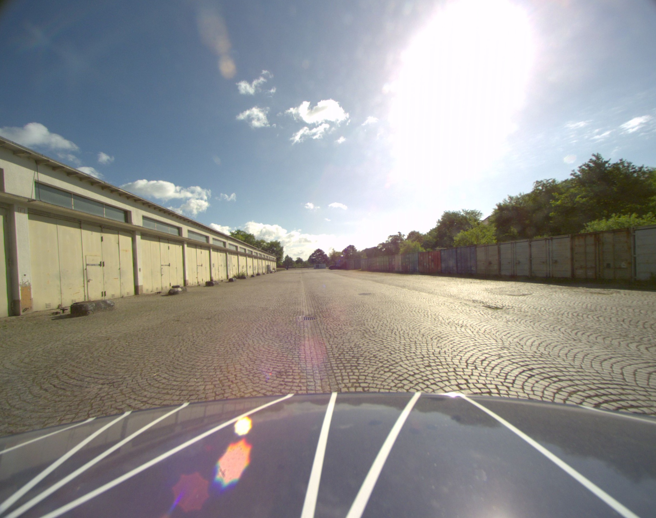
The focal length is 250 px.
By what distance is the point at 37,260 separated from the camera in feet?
30.4

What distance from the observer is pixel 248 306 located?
34.9 ft

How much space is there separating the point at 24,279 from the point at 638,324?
58.4ft

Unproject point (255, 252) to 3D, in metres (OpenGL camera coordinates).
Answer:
(-15.21, 1.20, -53.18)

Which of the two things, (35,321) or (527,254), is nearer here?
(35,321)

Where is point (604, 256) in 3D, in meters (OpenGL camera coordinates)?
(13.64, 0.12, -11.77)

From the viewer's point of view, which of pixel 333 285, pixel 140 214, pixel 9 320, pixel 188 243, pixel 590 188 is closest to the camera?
pixel 9 320

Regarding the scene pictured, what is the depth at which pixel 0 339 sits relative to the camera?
20.6 feet

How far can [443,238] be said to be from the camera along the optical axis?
5566 cm

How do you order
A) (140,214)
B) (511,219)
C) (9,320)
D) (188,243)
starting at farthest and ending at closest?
(511,219) → (188,243) → (140,214) → (9,320)

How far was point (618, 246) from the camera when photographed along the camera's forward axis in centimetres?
1123

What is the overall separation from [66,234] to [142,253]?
15.8 ft

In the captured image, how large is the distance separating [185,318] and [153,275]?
10.3 metres

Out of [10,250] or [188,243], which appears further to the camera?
[188,243]

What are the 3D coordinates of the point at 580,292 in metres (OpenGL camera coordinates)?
(10.52, -1.43, -9.93)

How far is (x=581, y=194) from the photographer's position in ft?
94.1

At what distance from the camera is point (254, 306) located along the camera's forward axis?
10.5m

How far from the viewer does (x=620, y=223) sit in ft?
50.0

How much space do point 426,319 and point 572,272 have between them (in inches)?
487

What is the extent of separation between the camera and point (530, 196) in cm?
3707

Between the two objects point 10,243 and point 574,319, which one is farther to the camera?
point 10,243

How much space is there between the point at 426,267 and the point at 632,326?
77.6 feet

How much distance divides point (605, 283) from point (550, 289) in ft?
10.1
